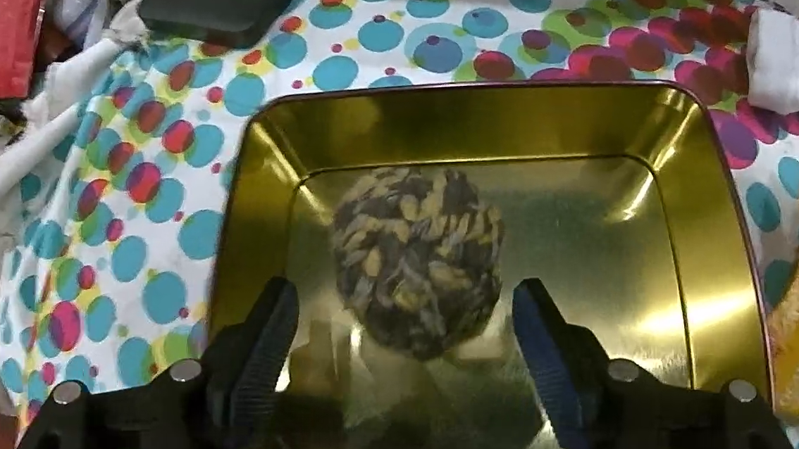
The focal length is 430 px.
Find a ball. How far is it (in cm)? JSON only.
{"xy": [418, 253], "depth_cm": 10.8}
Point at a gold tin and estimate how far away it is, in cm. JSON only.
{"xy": [721, 246], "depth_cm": 10.7}
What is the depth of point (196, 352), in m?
0.15
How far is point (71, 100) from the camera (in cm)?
22.0
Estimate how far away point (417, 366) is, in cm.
14.0
